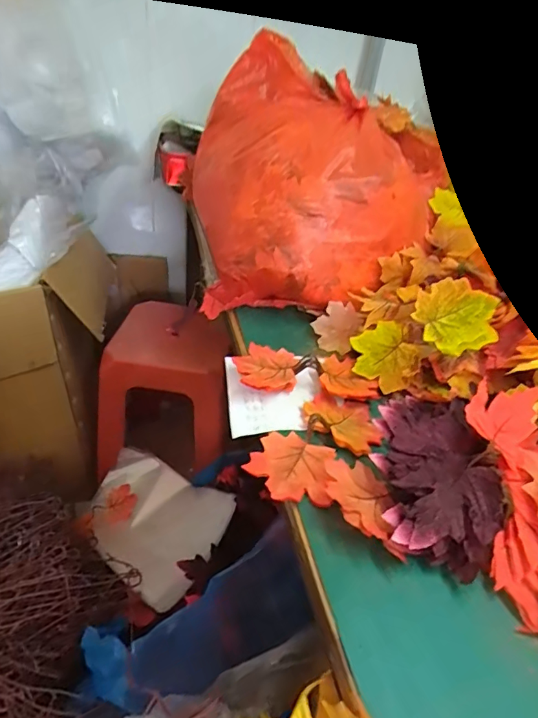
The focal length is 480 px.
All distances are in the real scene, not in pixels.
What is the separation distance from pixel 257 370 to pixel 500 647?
35.7 cm

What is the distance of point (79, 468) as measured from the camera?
1234mm

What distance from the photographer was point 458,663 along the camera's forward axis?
0.36 m

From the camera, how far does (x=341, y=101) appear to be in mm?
793

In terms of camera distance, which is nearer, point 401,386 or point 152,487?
point 401,386

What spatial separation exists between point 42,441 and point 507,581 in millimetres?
1047

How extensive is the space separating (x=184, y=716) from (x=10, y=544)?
54.0cm

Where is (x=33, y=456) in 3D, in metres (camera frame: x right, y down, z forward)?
(-0.566, 0.236, 1.146)

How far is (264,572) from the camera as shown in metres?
0.80

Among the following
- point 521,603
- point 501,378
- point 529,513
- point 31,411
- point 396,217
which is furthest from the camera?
point 31,411

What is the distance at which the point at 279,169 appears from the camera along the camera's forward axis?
65.6 centimetres

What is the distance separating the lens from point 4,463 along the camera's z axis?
43.96 inches

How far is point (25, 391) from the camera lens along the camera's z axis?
1013 millimetres

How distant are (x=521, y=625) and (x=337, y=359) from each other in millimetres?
353

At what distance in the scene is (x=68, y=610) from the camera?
0.85 m

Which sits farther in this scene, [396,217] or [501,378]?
[396,217]

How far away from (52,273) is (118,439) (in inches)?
16.34

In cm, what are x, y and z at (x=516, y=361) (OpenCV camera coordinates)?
(27.8, 0.3, 53.4)

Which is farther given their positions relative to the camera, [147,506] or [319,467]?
[147,506]

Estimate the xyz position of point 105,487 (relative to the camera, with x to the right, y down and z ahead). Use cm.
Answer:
(-38.4, 30.2, 112.1)

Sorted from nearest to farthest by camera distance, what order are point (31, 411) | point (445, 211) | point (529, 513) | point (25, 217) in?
point (529, 513) → point (445, 211) → point (25, 217) → point (31, 411)

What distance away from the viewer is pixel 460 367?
592mm

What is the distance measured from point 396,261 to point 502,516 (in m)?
0.42
